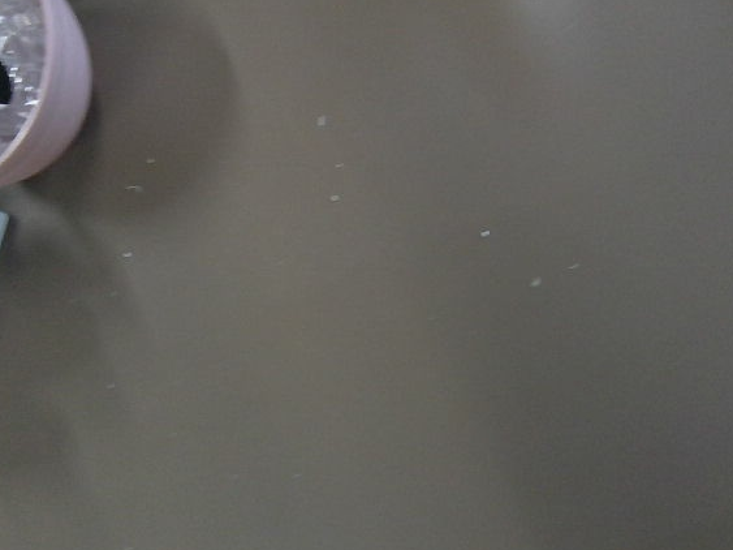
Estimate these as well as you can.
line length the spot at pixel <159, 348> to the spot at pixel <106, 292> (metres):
0.07
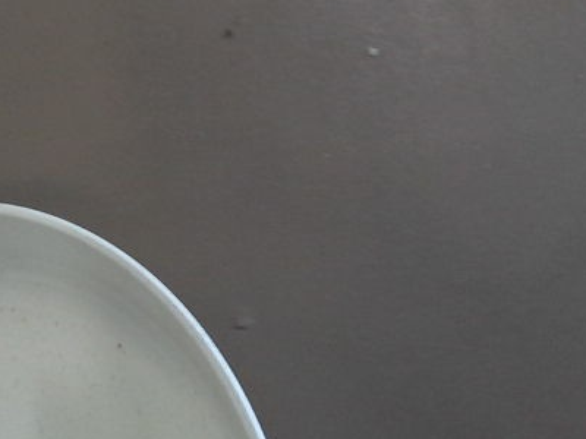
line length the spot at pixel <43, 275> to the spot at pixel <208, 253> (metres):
0.05
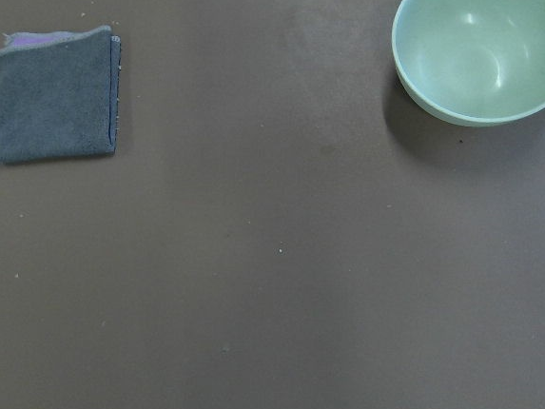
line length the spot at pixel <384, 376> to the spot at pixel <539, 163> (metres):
0.21
